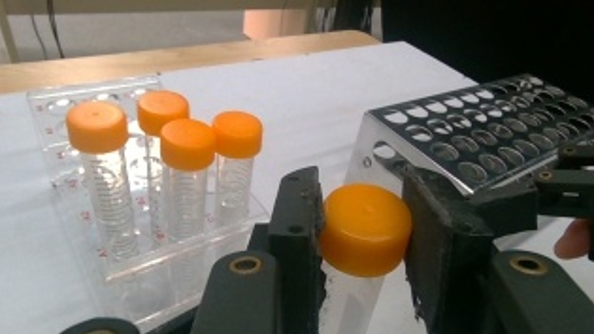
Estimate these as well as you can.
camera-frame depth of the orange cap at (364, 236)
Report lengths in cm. ~9.4 cm.
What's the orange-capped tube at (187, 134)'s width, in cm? ~1.6 cm.
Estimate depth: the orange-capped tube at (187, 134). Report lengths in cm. ~15.4 cm.
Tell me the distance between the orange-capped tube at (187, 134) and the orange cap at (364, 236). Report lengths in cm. ~9.1 cm.
